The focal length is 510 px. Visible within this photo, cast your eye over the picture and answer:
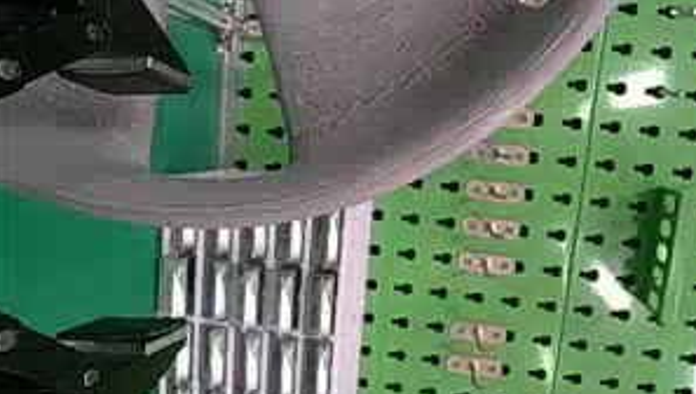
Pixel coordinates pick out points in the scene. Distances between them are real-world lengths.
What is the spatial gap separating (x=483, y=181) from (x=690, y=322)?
0.320m

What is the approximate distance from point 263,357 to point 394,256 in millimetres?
206

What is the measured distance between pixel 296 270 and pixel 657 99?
467 millimetres

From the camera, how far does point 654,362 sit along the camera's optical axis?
0.599 metres

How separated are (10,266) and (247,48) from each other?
1.257 feet

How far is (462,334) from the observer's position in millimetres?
647

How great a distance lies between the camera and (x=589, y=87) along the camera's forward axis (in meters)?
0.586

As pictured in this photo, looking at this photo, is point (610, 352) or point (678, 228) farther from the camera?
point (610, 352)

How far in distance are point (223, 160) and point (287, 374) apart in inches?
12.01

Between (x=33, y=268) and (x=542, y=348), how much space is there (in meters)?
0.560

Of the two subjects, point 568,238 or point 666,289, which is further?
point 568,238

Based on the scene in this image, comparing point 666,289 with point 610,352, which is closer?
point 666,289

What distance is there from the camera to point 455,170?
24.77 inches

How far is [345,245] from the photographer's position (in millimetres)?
525

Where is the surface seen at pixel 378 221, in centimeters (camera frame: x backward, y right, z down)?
(-65.8, 4.1, 3.2)

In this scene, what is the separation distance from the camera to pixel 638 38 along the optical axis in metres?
0.570

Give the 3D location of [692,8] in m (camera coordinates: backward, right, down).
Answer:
(-0.554, 0.406, -0.224)

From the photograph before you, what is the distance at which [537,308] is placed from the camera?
622mm

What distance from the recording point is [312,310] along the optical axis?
540mm

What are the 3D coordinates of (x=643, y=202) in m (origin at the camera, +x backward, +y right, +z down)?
(-0.583, 0.363, 0.007)

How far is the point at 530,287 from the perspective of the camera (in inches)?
24.46
